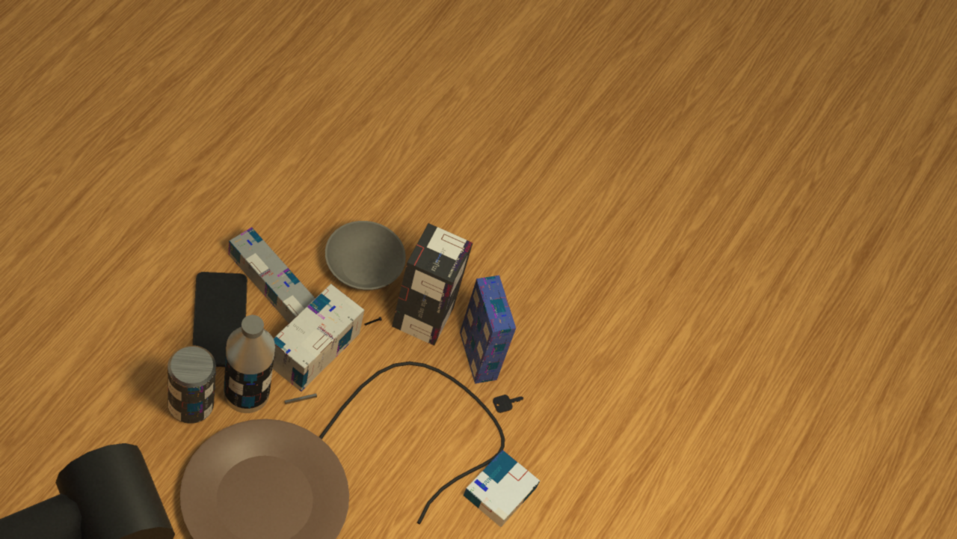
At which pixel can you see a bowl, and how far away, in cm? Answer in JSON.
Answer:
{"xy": [365, 255], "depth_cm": 250.5}

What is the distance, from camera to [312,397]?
236.1cm

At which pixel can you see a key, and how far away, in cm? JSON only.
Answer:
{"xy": [505, 403], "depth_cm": 241.1}

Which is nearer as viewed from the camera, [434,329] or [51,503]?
[51,503]

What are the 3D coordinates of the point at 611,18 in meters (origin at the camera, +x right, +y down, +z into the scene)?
(0.236, -0.446, 2.852)

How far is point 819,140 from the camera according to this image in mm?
2784

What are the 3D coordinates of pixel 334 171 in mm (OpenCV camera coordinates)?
(-232, -157, 2583)

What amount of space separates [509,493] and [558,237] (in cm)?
47.5

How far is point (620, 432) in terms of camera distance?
2.42 m

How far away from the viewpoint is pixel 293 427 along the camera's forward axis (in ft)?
7.59

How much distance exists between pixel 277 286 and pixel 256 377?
0.21 metres

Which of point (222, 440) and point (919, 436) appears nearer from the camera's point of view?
point (222, 440)

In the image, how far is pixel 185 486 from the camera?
224.0 centimetres

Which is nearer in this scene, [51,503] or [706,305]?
[51,503]

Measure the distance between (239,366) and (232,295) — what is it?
230 mm

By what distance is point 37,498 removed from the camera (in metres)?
2.22

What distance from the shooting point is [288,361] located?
91.57 inches

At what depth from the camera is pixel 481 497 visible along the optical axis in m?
2.30

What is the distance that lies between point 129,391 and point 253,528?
0.28 metres
